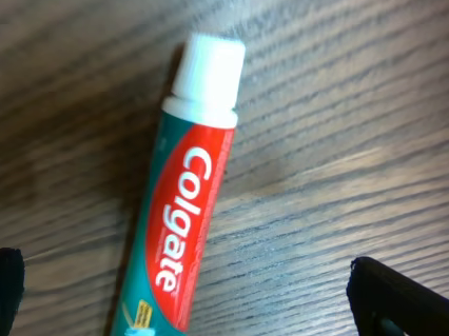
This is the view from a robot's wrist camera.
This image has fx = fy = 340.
When handing tools across in bottom-to-top image order, which of the toothpaste or the white cap at <210, 66> passes over last?

the white cap

In a top-to-bottom list of what's in the photo, would the toothpaste be placed ahead of the white cap at <210, 66>?

no

